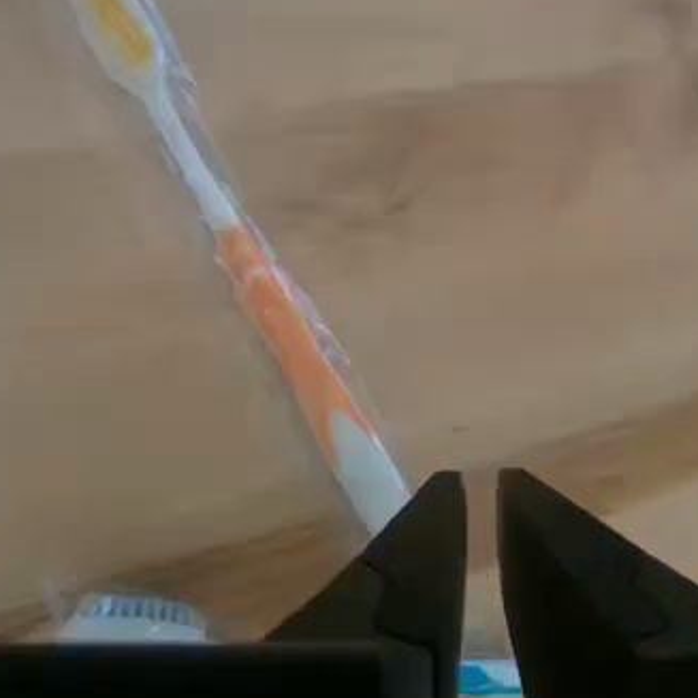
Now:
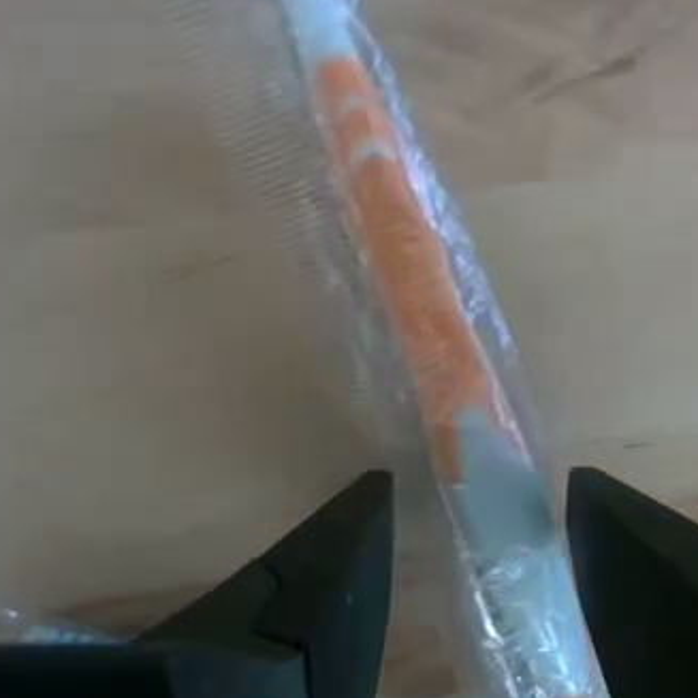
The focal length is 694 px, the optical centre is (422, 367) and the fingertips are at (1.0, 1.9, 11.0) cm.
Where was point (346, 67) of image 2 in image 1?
[237, 233]
